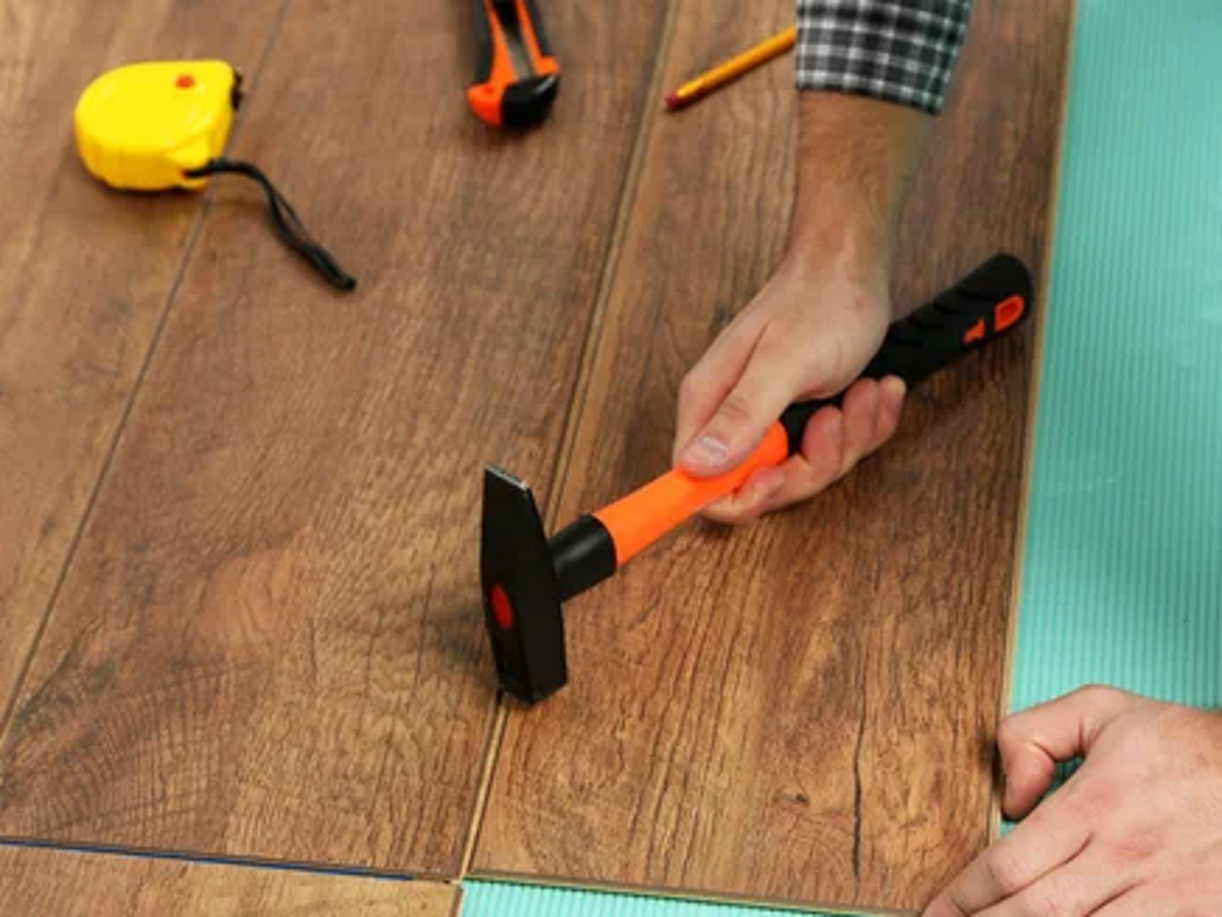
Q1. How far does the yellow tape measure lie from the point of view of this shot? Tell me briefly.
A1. Approximately 1.5 m.

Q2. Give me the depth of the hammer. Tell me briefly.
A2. About 1.3 m.

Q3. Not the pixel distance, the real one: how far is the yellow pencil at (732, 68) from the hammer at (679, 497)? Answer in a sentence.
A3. The distance is about 0.3 m.

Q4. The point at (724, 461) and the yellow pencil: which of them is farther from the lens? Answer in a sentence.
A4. The yellow pencil, it's more distant.

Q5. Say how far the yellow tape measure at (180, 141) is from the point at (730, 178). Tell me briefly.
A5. Somewhere around 0.3 m.

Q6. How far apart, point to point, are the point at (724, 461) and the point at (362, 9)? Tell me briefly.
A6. Looks like 0.4 m.

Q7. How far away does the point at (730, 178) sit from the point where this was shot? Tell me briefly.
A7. Somewhere near 1.5 m.

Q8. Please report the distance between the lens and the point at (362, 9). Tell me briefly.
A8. 1.6 m from the camera.

